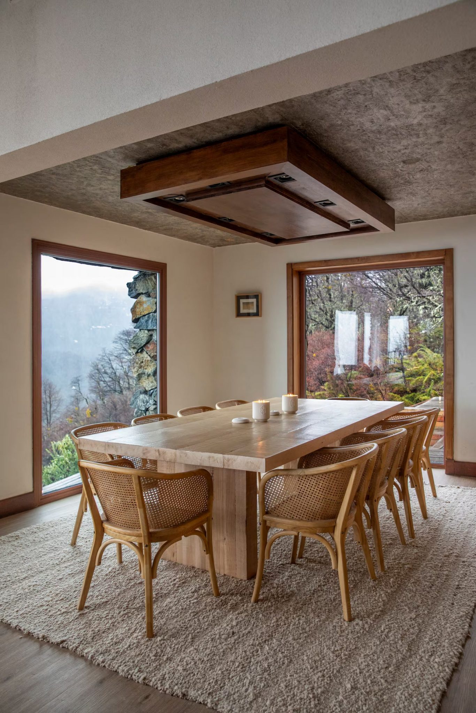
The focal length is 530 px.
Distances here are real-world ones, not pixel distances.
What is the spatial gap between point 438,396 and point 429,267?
1299 millimetres

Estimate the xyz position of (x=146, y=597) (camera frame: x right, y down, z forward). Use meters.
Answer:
(-0.39, 1.01, 2.21)

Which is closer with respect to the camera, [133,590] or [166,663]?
[166,663]

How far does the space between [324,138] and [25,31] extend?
1.64 m

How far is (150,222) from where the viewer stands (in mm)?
5008

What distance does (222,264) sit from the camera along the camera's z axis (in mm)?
6262

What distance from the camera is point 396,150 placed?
3.26m

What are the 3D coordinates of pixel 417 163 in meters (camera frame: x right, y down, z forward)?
(1.19, -1.28, 3.49)

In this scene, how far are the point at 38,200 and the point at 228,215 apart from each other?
1671 millimetres

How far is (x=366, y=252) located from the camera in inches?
213

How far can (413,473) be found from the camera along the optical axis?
351 cm

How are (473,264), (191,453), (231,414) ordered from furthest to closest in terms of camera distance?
1. (473,264)
2. (231,414)
3. (191,453)

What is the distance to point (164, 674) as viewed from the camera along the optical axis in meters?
1.94

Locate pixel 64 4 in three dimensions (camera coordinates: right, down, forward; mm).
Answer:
(-657, -1339, 1999)

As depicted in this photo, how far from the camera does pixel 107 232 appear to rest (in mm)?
4887

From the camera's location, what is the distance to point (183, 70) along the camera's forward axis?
1714mm

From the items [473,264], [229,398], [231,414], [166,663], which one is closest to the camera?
[166,663]

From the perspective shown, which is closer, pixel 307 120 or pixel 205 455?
pixel 205 455

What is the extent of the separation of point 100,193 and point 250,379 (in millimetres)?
2826

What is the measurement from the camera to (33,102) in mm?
2121

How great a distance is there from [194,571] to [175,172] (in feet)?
7.47

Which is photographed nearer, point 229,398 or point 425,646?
point 425,646

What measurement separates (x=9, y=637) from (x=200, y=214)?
2.68m
